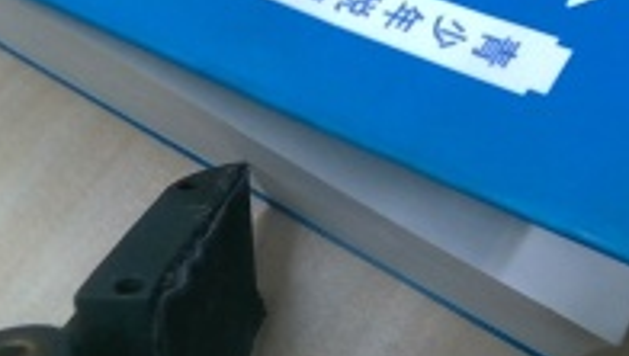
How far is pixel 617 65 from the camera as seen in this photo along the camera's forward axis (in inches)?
3.08

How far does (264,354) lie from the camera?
0.359ft

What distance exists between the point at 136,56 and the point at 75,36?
1.9 cm

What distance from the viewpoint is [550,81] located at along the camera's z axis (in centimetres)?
7.9

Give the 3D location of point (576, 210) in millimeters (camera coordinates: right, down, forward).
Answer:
(28, 3, 72)

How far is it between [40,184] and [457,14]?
77mm

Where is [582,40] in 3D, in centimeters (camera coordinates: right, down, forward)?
(3.2, -1.7, 8.1)

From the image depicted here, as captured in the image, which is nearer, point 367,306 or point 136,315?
point 136,315

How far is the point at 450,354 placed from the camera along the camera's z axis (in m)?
0.106

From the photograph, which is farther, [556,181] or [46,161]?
[46,161]

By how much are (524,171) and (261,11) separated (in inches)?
1.59

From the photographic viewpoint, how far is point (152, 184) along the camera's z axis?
0.398 ft

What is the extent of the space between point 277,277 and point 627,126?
0.060m

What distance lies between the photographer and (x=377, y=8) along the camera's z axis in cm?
8.9

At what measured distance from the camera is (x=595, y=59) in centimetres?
7.9

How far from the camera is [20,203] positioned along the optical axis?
123mm

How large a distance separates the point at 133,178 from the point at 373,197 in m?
0.055

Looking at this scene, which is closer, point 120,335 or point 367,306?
point 120,335

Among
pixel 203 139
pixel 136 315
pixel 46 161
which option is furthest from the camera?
pixel 46 161

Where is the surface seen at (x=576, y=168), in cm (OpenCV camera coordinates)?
(2.9, -0.1, 7.4)

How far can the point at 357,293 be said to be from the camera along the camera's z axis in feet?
0.364

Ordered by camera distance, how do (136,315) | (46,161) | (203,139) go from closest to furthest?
(136,315)
(203,139)
(46,161)
